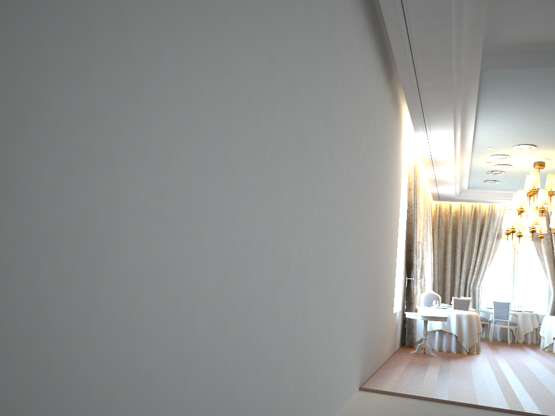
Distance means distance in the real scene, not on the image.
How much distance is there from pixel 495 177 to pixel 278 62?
1250 cm

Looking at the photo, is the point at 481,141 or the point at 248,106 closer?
the point at 248,106

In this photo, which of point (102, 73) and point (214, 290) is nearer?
point (102, 73)

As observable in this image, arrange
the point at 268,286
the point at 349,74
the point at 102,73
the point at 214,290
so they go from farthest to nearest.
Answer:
the point at 349,74, the point at 268,286, the point at 214,290, the point at 102,73

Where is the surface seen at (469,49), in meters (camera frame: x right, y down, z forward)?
(2.38, -1.96, 6.79)

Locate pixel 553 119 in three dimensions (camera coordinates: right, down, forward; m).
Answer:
(4.72, -1.51, 9.36)

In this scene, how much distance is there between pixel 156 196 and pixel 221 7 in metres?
1.01

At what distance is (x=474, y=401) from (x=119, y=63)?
6.12m

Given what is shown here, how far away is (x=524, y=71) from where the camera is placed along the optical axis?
7.47 meters

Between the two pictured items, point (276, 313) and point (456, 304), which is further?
point (456, 304)

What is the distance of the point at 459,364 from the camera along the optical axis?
9.50m

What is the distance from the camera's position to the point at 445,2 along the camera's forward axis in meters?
5.33

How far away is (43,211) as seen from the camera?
147cm

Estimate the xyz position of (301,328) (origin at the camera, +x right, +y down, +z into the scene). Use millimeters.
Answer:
(182, 900, 4030)

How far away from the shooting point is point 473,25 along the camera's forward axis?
6.18 meters

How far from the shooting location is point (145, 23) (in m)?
1.91

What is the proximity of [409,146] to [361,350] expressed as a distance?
19.3 ft

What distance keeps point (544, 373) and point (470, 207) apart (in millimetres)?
8575

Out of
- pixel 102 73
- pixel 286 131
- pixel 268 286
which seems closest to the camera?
pixel 102 73

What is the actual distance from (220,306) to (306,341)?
1.74 m

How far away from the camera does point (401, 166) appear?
10.0m

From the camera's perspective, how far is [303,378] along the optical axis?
414 centimetres

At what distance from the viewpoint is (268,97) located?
3137 millimetres
